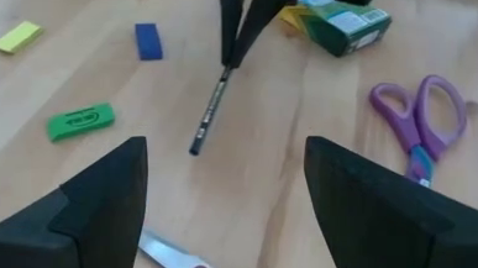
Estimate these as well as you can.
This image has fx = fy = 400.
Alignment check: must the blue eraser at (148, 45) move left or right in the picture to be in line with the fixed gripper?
Right.

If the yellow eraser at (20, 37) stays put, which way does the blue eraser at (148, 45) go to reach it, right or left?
Left.

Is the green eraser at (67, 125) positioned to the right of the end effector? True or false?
False.

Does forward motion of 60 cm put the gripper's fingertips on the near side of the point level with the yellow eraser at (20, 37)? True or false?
False.

